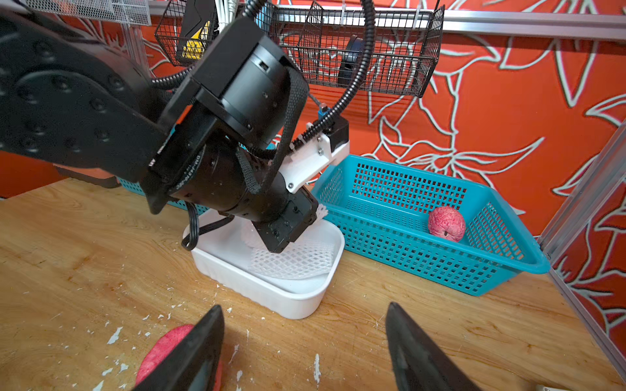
Q: If the gripper moves 5.1 centimetres in the direction it points, is it still short of the white tray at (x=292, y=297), or not? Write 1 for yes and 0 for no.
A: 1
Q: quick check: the white tray left or right of the tool tip
A: left
